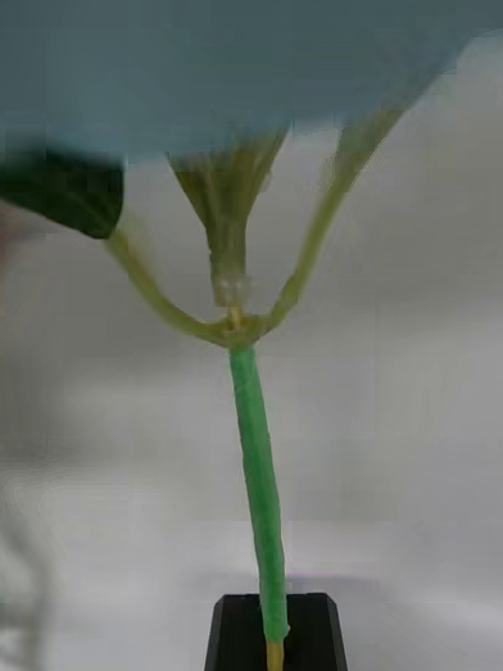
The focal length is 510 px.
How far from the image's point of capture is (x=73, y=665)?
13.2 cm

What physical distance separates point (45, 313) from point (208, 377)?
39mm

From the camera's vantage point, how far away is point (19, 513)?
12.6 cm

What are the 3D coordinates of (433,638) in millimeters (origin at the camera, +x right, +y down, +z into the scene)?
(39, 65, 104)

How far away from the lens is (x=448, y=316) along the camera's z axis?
9.0cm

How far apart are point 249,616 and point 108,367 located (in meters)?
0.059

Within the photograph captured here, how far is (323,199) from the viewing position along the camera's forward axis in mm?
92

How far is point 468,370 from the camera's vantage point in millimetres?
91

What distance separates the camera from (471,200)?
0.086 meters

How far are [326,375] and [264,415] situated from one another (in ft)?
0.048

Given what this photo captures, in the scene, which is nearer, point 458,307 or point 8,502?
point 458,307

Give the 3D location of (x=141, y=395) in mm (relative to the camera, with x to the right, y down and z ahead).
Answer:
(-24, 13, 110)

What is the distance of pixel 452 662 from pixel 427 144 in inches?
4.16

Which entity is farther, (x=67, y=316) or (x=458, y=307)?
(x=67, y=316)

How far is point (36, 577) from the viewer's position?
0.129 metres

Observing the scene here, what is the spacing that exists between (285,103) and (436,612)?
0.340 feet

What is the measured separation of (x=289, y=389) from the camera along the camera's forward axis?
101 millimetres

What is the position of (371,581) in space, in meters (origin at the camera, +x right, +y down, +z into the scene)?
(0.026, 0.053, 0.105)

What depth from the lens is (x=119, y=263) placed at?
10.5 centimetres
